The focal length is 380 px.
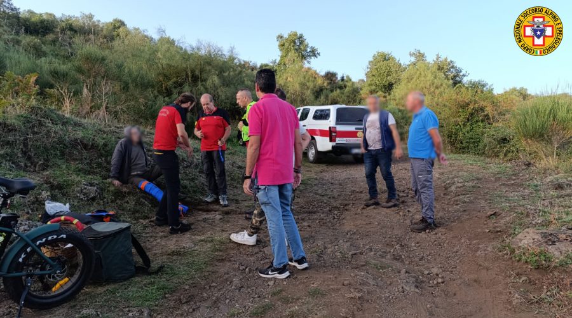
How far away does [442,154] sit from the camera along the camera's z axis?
15.1 feet

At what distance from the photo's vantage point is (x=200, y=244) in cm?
452

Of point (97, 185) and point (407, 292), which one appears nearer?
point (407, 292)

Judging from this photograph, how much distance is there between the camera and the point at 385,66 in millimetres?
4559

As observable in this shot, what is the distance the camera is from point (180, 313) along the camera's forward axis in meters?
3.08

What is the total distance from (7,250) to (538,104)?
33.9 feet

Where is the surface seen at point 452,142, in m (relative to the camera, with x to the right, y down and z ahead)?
(4.85, -0.49, 10.98)

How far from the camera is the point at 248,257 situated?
4.16 metres

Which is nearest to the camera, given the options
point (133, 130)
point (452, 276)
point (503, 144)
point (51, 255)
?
point (51, 255)

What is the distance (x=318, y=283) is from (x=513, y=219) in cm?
300

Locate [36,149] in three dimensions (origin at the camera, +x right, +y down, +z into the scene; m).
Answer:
(-3.87, -0.14, 5.86)

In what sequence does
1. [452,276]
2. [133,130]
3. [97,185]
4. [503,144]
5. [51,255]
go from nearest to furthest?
[51,255] → [452,276] → [133,130] → [97,185] → [503,144]

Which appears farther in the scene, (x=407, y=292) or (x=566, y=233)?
(x=566, y=233)

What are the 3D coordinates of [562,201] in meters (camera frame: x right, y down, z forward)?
(3.83, 0.60, 5.24)

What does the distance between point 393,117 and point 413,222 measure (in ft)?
5.14

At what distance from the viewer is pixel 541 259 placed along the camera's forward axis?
12.0ft

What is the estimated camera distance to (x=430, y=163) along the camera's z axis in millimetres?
4773

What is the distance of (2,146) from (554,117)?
1083 cm

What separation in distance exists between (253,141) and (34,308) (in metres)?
2.19

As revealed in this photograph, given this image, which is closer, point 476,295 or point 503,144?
point 476,295

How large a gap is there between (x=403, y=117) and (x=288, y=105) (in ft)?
5.15

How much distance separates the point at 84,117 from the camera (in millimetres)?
7520

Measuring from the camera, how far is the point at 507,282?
3520 millimetres
